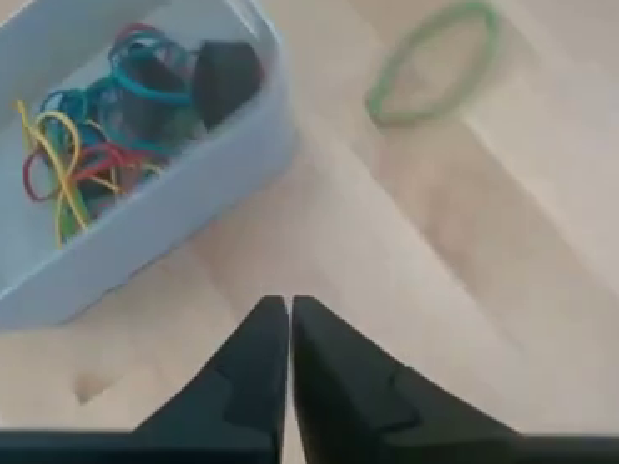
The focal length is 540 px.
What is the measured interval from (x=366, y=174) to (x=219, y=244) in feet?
0.262

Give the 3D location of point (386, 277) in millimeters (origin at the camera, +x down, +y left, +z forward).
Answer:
(21, -34, 257)

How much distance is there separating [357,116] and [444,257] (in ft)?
0.264

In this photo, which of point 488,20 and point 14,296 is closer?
point 14,296

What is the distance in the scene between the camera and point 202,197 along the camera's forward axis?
0.233 m

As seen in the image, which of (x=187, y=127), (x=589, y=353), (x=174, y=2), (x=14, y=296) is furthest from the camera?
(x=174, y=2)

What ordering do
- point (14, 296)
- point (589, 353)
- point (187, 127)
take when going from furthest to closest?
point (187, 127) > point (589, 353) > point (14, 296)

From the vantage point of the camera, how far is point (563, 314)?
244mm

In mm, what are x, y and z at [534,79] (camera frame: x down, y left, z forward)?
(-70, -102, 266)

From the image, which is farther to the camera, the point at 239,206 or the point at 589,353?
the point at 239,206

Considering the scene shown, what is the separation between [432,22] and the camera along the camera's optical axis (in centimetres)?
27.9

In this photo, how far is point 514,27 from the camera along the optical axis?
0.892 ft

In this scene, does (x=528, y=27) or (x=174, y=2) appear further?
(x=174, y=2)

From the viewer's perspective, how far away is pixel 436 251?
0.841 feet

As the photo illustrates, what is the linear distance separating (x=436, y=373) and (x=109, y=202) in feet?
0.585

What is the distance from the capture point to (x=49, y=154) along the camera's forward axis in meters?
0.255

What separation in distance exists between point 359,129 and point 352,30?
5.4 cm

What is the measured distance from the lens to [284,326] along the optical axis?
9.0cm

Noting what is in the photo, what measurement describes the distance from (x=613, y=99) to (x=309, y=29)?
14.4 centimetres

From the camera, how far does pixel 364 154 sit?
0.270 meters

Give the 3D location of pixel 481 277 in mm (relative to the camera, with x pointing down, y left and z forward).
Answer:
(20, -74, 251)

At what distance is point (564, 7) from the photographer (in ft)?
0.886

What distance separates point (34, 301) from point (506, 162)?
21.8 cm
